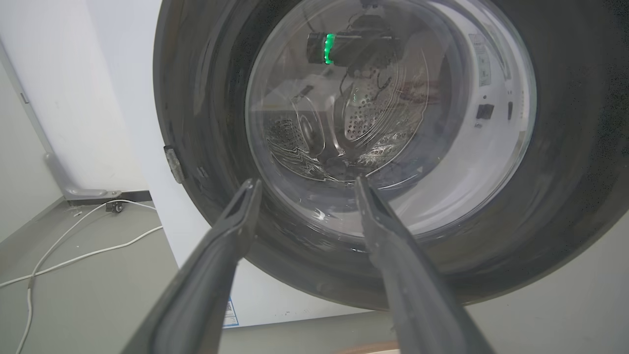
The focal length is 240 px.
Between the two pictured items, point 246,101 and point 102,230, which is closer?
point 246,101

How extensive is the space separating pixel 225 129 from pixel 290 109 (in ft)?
0.327

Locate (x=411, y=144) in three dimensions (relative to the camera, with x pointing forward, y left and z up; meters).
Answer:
(0.406, -0.165, 0.043)

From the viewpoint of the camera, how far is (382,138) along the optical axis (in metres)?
0.402

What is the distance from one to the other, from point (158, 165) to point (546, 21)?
49.4 cm

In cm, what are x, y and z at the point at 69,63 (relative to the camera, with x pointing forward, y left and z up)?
(73.9, 78.3, 34.3)

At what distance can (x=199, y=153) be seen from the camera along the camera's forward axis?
0.299 meters

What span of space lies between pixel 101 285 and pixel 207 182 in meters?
0.638

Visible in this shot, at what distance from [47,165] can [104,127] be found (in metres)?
0.277

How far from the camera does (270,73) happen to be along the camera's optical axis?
311mm

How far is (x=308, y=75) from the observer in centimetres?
33.5

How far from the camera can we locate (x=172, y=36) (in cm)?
24.0

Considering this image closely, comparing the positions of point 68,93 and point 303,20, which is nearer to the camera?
point 303,20

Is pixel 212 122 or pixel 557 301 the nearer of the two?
pixel 212 122

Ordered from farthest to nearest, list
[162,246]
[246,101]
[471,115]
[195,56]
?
[162,246], [471,115], [246,101], [195,56]

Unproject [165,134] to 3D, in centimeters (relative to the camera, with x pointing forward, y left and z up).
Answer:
(28.4, 17.4, 4.1)

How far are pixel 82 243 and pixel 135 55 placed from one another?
87.0 centimetres

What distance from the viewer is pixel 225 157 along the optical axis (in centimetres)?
31.6

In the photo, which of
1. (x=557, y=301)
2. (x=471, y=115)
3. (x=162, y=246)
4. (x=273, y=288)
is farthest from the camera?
(x=162, y=246)

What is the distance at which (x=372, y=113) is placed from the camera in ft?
1.245

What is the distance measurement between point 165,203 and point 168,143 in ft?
0.378

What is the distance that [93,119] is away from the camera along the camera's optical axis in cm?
82.6

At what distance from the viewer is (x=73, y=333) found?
53.2cm
